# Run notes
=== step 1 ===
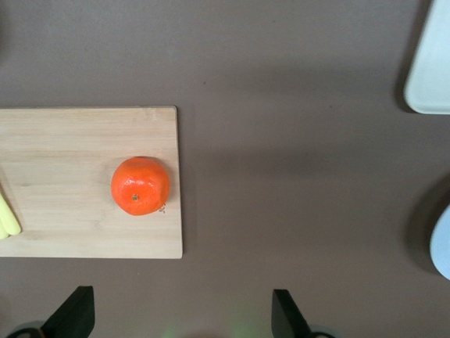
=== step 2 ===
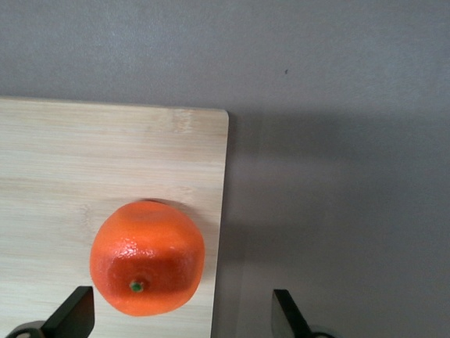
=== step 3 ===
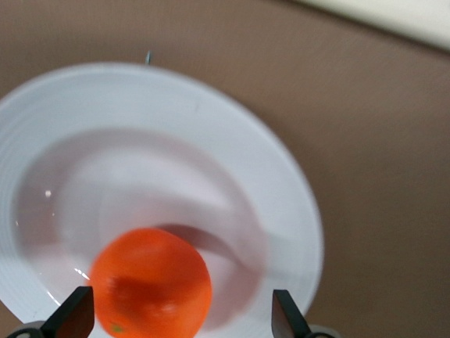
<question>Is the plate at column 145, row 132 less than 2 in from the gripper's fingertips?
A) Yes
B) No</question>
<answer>B</answer>
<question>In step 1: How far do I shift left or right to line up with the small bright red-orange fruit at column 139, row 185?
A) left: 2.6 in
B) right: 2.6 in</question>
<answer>A</answer>
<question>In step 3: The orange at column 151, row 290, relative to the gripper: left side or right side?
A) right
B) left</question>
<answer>B</answer>
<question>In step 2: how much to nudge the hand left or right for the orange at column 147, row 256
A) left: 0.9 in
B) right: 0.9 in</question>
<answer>A</answer>
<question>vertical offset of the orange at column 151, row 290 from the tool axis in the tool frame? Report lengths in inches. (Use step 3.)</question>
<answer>up: 0.5 in</answer>
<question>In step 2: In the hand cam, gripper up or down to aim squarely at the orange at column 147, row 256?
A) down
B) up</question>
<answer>B</answer>
